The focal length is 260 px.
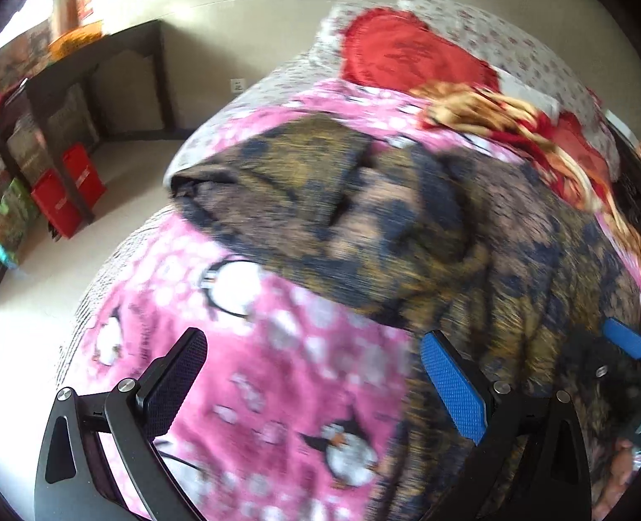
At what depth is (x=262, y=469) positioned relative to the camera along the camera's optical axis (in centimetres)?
10.6

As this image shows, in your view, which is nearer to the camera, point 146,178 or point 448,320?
point 448,320

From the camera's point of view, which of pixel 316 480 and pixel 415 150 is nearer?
pixel 316 480

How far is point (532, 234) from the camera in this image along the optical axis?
17.7 cm

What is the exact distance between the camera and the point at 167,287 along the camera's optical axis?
16.5cm

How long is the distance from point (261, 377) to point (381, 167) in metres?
0.174

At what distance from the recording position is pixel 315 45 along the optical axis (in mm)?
623

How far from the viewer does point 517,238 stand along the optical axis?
17.6cm

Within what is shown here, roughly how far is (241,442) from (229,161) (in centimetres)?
21.7

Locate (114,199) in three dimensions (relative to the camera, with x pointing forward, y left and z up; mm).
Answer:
(921, 992, 298)

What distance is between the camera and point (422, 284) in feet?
0.470

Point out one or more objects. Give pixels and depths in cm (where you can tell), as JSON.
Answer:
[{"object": "pink penguin-print blanket", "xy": [255, 386], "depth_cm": 13.0}, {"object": "pale floor", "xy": [45, 303]}]

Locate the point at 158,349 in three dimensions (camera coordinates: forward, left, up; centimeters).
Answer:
(13.8, 10.7, -5.9)

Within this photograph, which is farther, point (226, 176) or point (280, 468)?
point (226, 176)

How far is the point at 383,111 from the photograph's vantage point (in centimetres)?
33.5

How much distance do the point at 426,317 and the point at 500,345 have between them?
6.8cm

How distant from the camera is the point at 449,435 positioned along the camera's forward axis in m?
0.113

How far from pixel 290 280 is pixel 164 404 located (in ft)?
0.345
